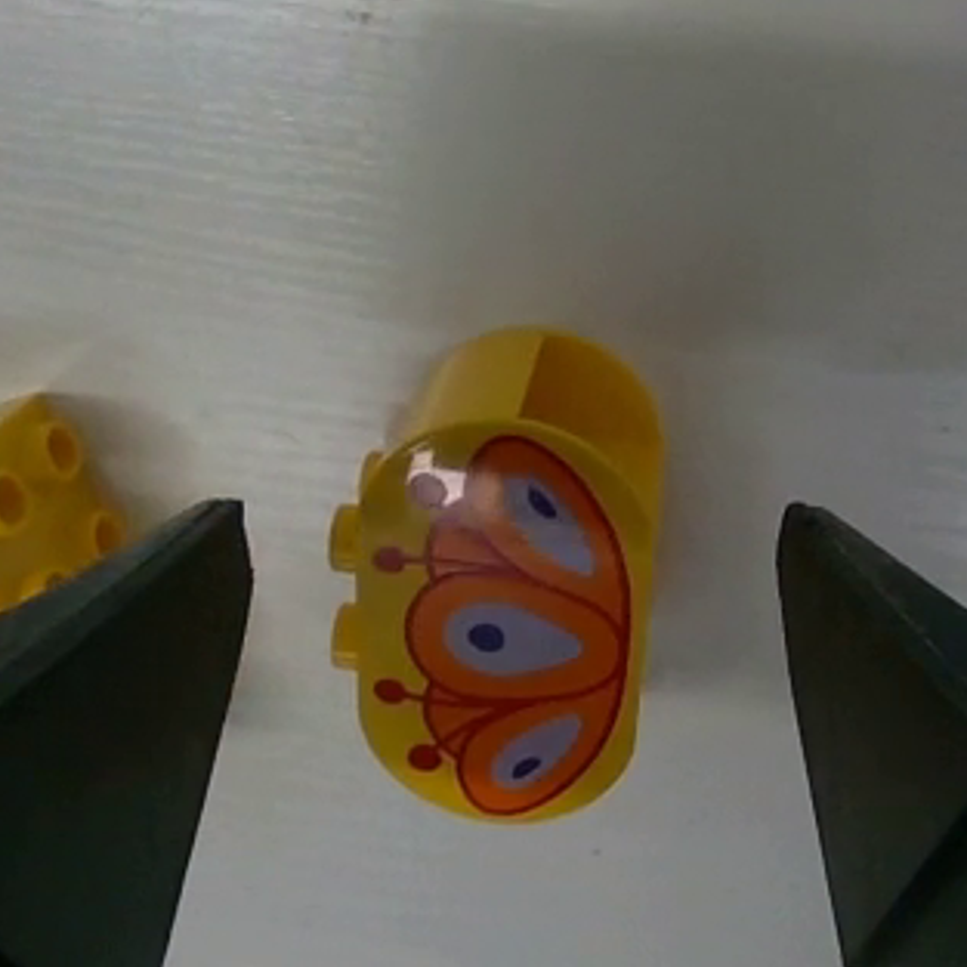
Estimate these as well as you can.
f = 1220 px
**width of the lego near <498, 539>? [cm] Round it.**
4

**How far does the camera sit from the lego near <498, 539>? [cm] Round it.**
15

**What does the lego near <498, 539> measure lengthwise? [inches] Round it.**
3

